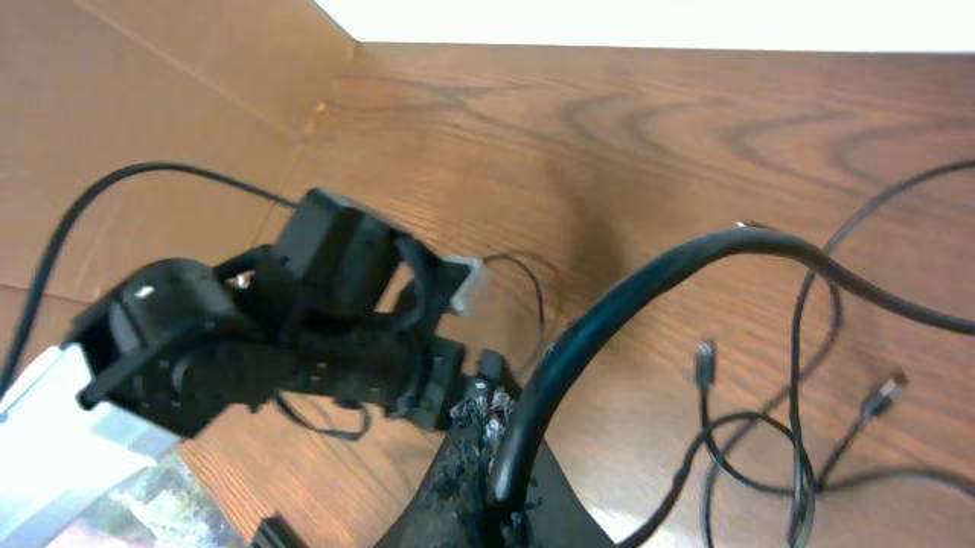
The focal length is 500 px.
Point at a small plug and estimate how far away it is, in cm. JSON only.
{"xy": [888, 393], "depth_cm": 37.2}
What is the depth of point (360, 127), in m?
0.84
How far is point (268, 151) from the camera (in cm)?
87.3
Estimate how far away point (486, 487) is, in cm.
6.4
